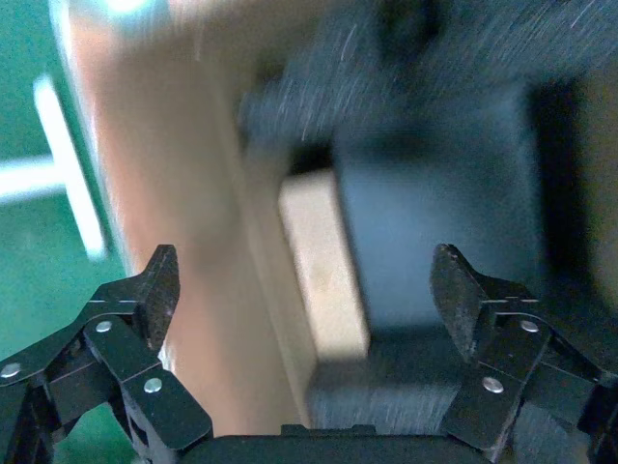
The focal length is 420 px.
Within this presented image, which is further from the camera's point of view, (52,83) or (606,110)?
(52,83)

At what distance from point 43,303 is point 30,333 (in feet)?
0.53

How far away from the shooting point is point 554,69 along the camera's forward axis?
29.3cm

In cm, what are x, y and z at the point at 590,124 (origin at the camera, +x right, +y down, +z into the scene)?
(24.3, -9.3, 38.6)

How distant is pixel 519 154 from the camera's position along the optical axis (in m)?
0.39

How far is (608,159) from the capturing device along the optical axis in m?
0.37

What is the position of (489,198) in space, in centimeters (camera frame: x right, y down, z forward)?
(16.5, -3.1, 40.4)

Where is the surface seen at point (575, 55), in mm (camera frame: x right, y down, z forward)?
(173, -115, 289)

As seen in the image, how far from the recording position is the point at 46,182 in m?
1.12

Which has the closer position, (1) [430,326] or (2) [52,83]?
(1) [430,326]

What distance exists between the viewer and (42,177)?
1114 millimetres

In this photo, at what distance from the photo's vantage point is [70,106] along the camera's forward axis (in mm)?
1114

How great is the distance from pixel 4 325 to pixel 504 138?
1700mm

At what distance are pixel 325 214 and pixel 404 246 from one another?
0.09 metres

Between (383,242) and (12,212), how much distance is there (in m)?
1.32

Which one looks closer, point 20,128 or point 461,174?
point 461,174

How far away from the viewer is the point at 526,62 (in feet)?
0.96

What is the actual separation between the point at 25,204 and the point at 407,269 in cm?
127.6

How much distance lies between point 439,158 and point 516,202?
0.262ft

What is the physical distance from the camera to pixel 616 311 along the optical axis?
396 mm

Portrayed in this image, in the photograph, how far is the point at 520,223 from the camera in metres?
0.41
